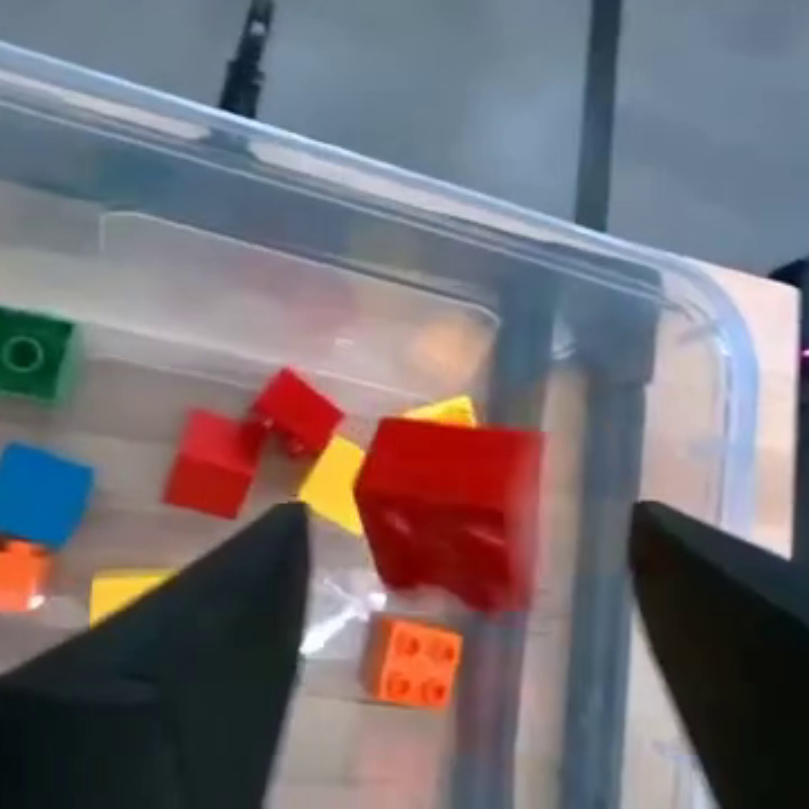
Give your best guess for how wide the small red cube block at (219,457) is. (in cm) approximately 3.0 centimetres
From where this photo was taken, how far away is the yellow block at (329,491) in cm? approximately 29.2 centimetres
How much distance lies between the green block at (28,347) and the yellow block at (329,491), point to point in cm? approximately 12.6 centimetres
